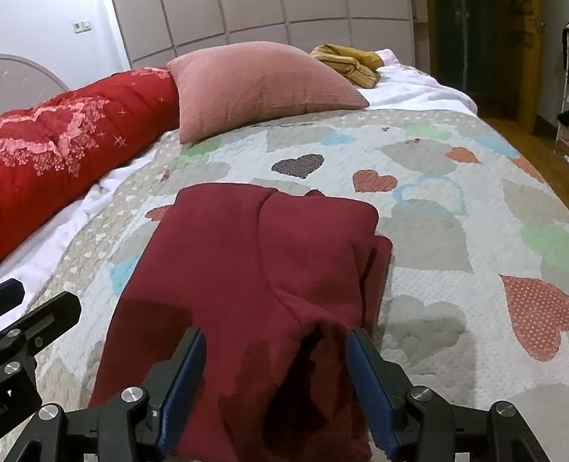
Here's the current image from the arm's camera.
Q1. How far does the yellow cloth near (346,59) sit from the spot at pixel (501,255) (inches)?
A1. 29.4

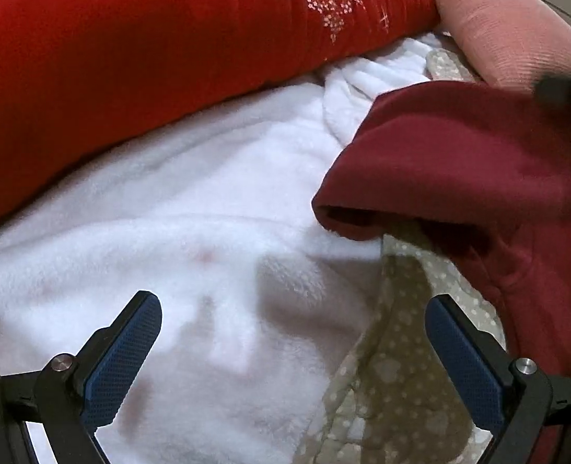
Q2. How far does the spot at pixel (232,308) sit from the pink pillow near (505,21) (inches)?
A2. 19.7

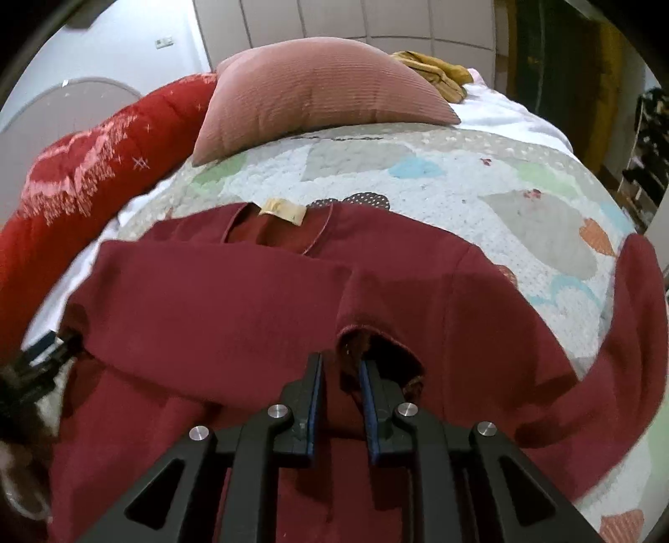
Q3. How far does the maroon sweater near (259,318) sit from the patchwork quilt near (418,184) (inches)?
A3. 7.3

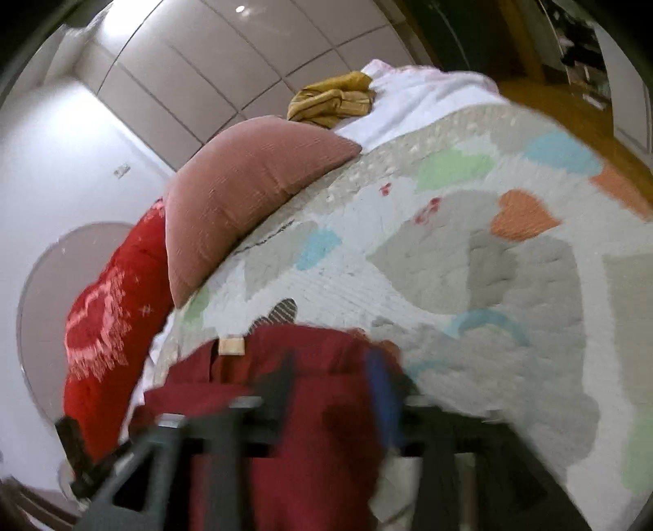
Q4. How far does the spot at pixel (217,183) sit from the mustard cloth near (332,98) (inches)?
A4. 14.4

